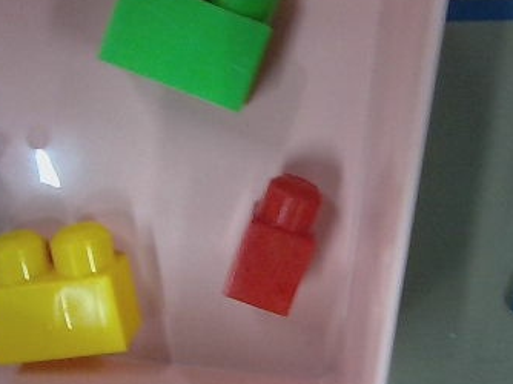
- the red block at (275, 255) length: 0.061 m
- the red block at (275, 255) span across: 0.031 m
